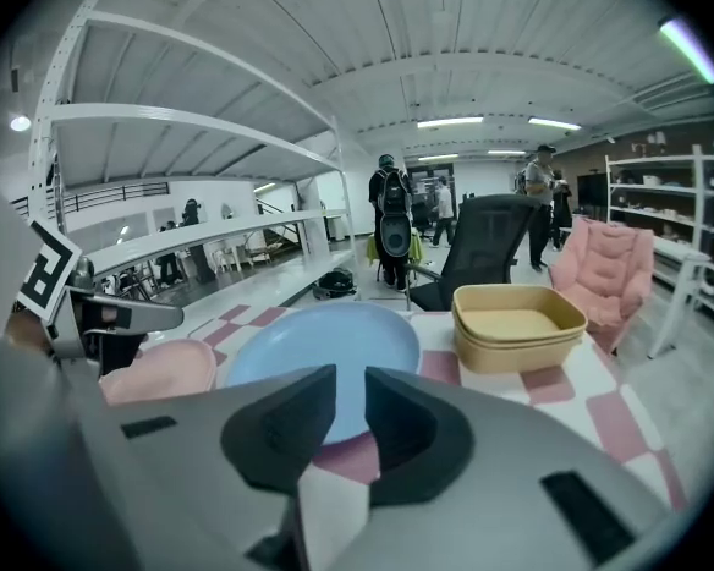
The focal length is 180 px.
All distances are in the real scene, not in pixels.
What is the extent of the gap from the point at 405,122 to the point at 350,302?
4.56m

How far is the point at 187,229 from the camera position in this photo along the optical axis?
43.2cm

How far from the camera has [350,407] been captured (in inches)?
6.85

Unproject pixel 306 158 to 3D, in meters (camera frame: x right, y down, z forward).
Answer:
(-0.346, -0.877, 1.088)

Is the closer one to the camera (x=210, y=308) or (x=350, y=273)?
(x=210, y=308)

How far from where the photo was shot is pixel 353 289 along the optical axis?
185.7 cm

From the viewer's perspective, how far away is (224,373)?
0.23 m

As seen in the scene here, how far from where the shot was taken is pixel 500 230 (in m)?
0.65

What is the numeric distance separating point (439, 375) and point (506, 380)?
7.8 cm

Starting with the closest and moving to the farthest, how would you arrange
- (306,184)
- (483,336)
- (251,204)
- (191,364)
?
1. (483,336)
2. (191,364)
3. (306,184)
4. (251,204)

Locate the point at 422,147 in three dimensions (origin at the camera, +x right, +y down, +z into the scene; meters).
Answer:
(1.862, -3.846, 4.273)

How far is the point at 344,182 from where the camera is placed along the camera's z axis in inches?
65.21

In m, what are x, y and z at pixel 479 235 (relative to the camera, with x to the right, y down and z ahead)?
(0.487, -0.195, 0.642)

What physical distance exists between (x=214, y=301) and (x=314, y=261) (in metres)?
0.88

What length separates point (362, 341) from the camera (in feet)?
0.89

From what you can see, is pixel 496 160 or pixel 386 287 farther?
pixel 496 160

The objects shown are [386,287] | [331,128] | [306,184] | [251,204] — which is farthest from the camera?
[251,204]

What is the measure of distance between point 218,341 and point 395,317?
0.35m

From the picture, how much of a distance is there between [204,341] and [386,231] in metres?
1.69

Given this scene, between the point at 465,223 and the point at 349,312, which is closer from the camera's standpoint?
the point at 349,312

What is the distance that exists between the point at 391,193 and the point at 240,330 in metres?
1.77

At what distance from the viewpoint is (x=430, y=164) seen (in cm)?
449.0

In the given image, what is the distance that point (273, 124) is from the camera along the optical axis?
1.10m
